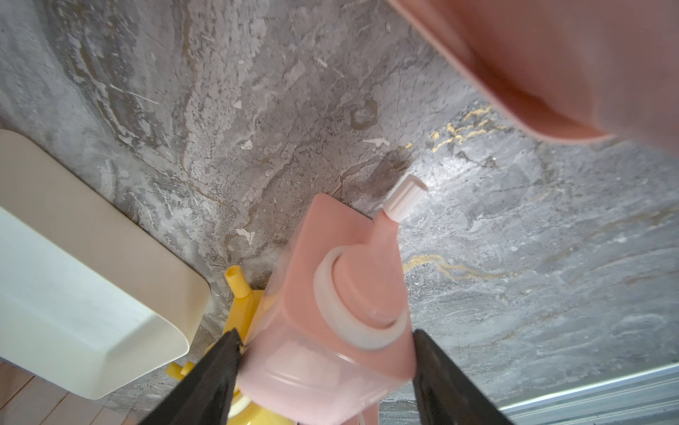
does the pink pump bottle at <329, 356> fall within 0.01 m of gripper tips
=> no
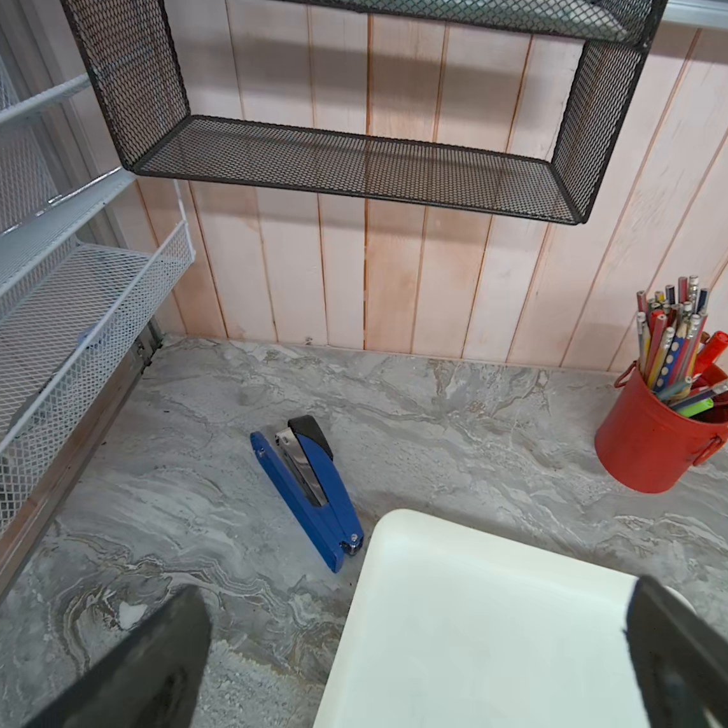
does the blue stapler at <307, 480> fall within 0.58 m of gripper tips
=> yes
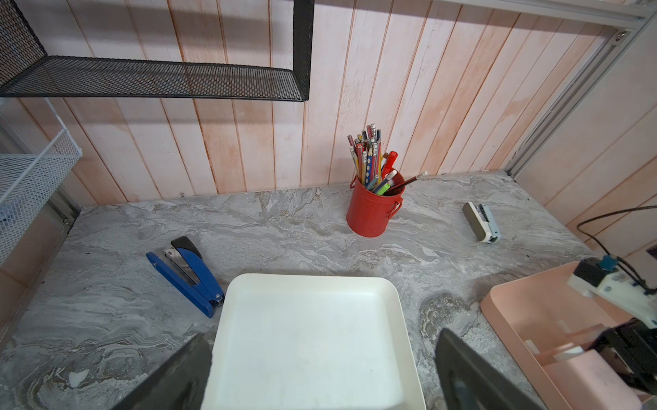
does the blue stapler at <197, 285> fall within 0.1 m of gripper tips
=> no
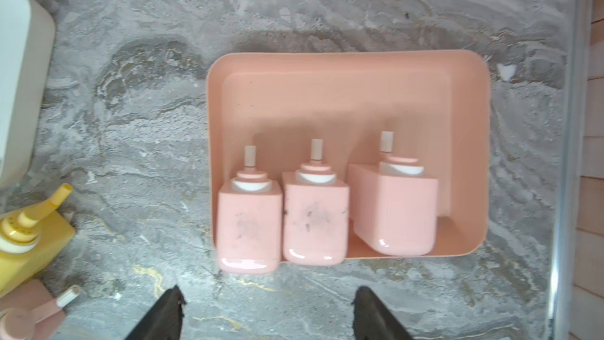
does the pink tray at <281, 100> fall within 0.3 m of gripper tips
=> yes
